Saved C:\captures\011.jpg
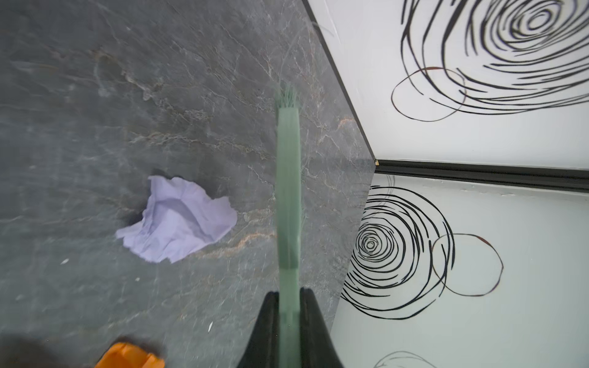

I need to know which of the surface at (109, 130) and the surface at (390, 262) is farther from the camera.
the surface at (390, 262)
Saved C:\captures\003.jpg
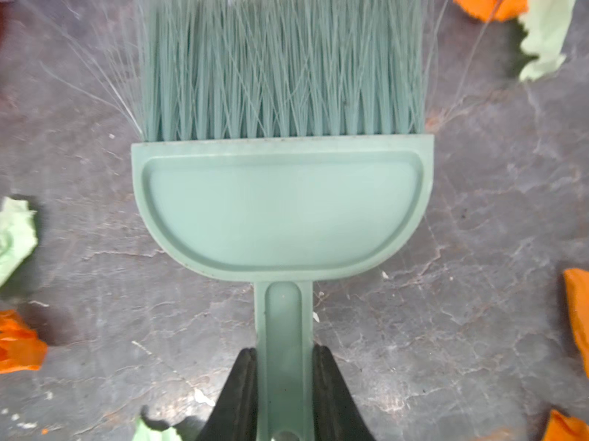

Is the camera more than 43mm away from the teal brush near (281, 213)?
yes
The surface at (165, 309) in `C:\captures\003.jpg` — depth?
160mm
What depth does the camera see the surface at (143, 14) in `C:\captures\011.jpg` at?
150mm
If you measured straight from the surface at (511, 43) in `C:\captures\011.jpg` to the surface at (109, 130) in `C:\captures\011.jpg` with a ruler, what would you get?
459mm
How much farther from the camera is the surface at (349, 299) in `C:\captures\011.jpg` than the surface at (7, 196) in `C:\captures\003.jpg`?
342mm
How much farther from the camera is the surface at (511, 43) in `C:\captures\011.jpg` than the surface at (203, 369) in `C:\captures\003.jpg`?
118mm
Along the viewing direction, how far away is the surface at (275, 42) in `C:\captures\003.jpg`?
105mm
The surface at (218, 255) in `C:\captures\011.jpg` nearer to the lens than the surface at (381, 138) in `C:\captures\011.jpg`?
yes
